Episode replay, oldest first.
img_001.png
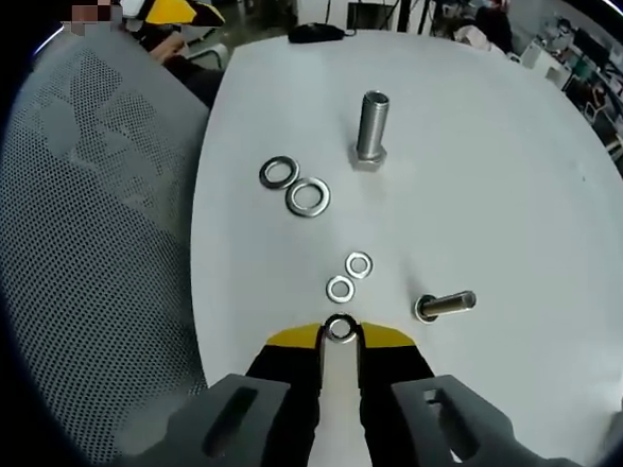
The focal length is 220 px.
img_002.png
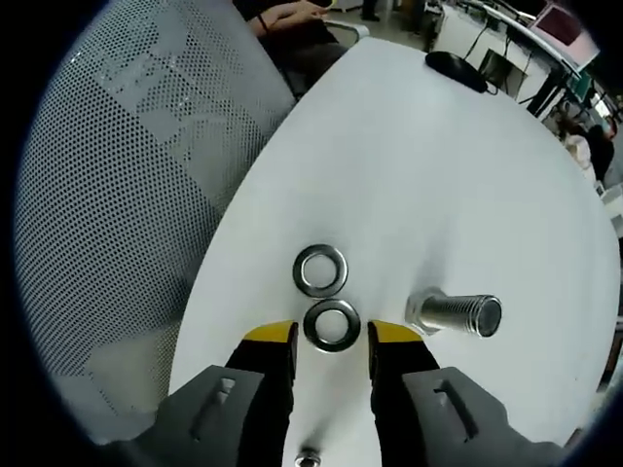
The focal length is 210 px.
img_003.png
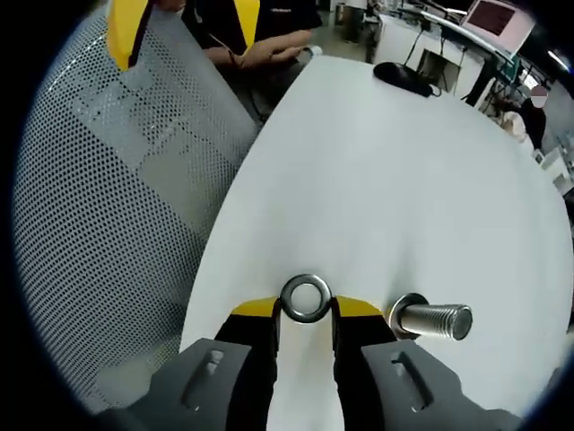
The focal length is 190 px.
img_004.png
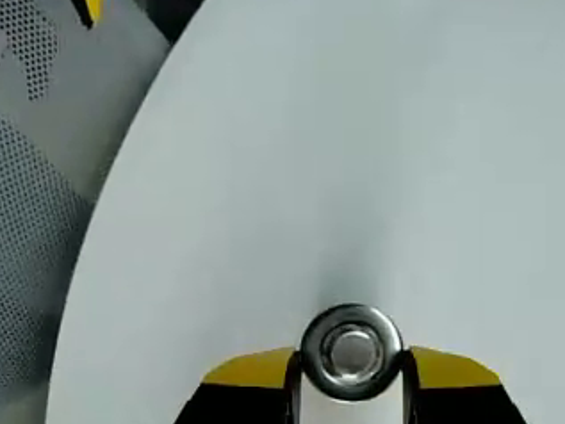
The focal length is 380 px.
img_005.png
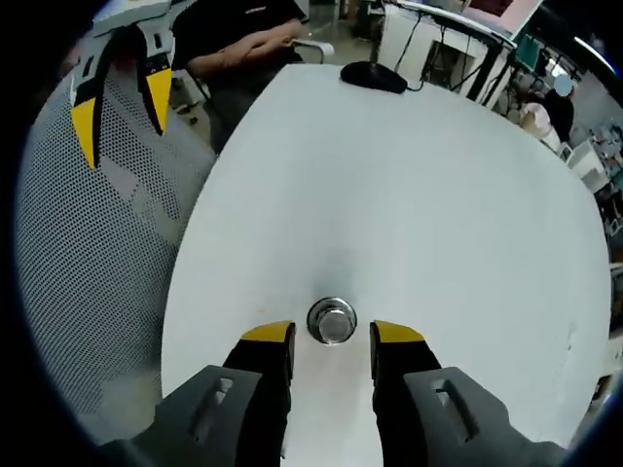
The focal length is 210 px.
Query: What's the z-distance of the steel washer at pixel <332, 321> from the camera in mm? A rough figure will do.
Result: 94 mm
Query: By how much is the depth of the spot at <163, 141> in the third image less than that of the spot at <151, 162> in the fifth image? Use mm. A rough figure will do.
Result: 36 mm
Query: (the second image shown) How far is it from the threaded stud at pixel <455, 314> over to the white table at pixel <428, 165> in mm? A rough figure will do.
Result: 132 mm
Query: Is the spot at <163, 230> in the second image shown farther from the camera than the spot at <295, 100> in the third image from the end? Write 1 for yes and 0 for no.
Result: 0
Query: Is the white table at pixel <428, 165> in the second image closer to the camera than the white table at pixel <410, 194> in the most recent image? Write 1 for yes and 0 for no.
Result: 1
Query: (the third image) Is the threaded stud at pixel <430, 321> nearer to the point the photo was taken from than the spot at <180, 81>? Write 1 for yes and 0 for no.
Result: 1
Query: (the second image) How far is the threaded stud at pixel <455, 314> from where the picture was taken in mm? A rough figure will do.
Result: 75 mm
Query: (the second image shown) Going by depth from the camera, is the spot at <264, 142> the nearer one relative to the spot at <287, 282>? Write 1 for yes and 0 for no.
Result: 0
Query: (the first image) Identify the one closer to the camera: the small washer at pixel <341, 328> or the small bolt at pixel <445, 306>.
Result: The small bolt
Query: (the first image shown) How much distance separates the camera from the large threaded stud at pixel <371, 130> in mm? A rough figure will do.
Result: 149 mm
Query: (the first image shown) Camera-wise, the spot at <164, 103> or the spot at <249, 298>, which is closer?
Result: The spot at <249, 298>
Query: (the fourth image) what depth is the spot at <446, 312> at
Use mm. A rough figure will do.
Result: 185 mm
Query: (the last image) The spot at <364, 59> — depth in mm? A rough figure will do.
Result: 1874 mm
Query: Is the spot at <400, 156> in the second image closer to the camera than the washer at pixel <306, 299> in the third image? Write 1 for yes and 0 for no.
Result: 0
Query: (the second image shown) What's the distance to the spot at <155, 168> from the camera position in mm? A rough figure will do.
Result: 107 mm
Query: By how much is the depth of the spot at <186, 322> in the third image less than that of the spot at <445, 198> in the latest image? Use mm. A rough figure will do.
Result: 78 mm
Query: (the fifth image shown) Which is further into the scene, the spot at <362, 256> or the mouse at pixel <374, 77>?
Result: The mouse at pixel <374, 77>
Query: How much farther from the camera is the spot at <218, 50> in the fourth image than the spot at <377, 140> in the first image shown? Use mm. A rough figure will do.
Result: 85 mm
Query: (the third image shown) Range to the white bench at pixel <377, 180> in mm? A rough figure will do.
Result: 164 mm
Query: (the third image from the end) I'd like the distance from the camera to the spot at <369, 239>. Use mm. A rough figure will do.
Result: 143 mm
